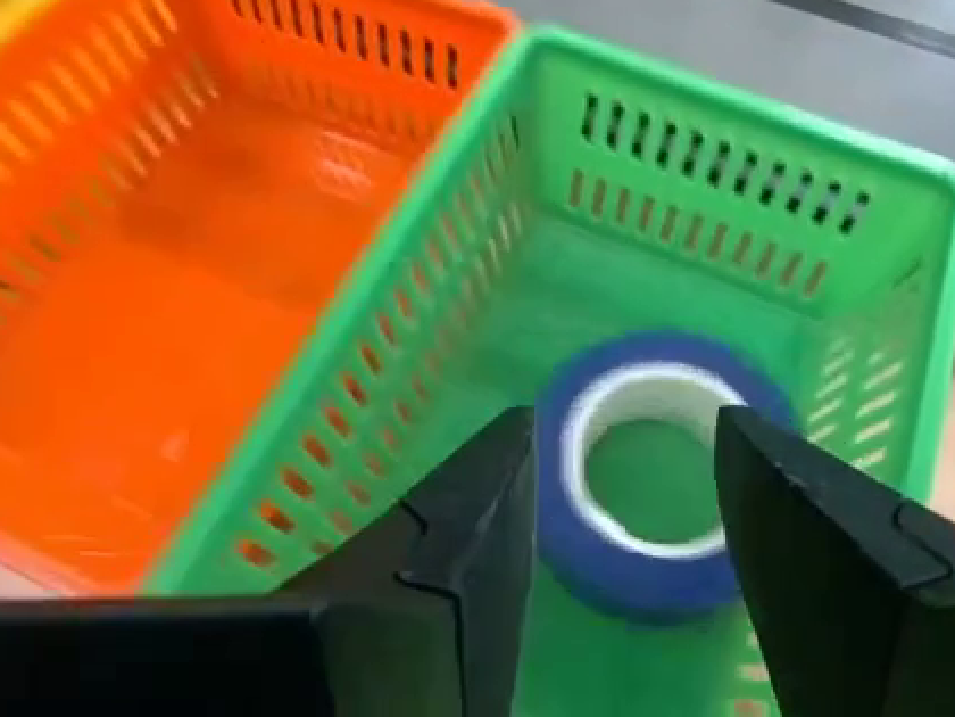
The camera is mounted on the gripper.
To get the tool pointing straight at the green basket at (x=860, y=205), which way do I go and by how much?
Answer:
Jog 5.7 cm to the right and 1.8 cm up.
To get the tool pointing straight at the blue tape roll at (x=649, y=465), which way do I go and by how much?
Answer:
Jog 0.9 cm to the right and 4.5 cm down.
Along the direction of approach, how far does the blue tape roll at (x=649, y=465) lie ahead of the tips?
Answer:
About 6.2 cm along the axis.
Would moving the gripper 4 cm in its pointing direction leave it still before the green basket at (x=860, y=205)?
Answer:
yes
